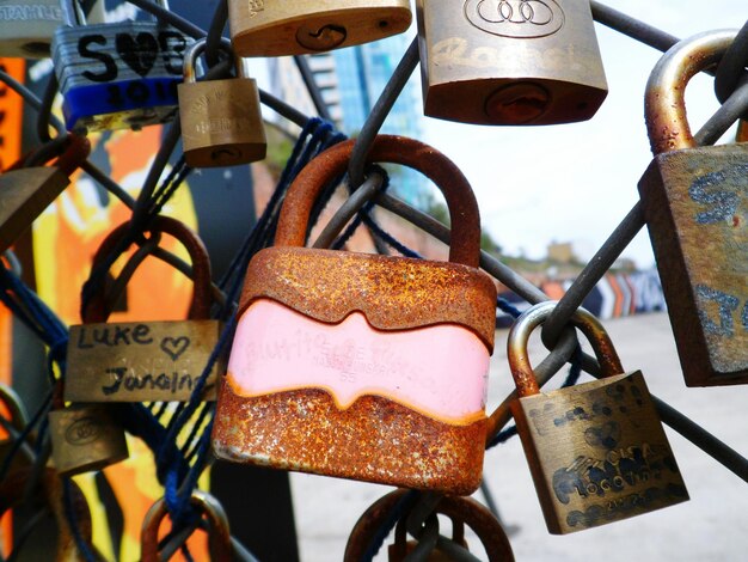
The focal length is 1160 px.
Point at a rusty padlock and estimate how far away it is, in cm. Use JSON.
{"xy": [363, 347], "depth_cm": 27.5}
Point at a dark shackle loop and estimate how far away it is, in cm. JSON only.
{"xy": [387, 154], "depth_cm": 29.7}
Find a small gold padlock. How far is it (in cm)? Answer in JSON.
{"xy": [590, 435], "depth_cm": 27.2}
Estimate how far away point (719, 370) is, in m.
0.23
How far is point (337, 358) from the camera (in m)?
0.28
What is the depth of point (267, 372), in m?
0.28
